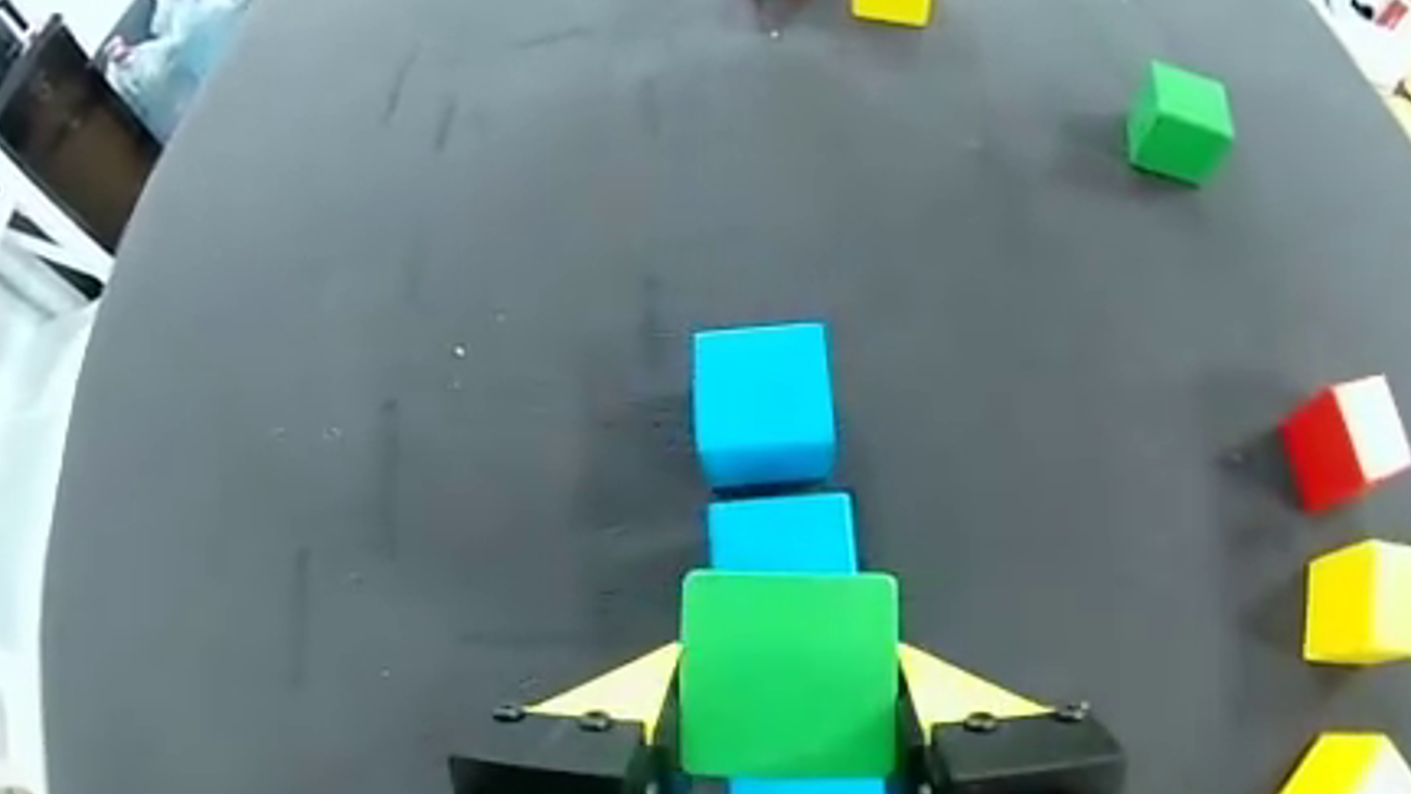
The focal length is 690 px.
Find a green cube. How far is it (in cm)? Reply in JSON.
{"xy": [788, 655], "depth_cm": 9.4}
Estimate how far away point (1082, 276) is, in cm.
19.9
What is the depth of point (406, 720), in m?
0.149
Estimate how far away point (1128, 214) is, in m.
0.209
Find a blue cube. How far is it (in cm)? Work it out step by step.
Pixel: (759, 380)
Endpoints: (693, 411), (830, 402)
Apparent span = sqrt((830 - 693)^2 + (411 - 402)^2) = 137 px
Physical span ≈ 3.0 cm
Distance = focal length * physical span / apparent span = 690 * 3.0 / 137 = 15.1 cm
